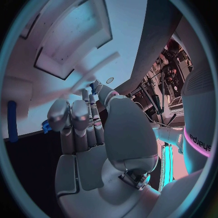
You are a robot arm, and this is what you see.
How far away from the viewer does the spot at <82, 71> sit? Looks like 89 millimetres.
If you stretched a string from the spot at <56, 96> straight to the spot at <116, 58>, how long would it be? Somewhere around 132 millimetres.
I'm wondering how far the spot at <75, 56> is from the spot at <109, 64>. Around 73 millimetres, point to point.
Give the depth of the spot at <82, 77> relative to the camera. The depth is 99 millimetres.
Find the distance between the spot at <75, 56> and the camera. Its depth is about 48 millimetres.
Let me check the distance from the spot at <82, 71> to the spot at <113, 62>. roughly 62 millimetres
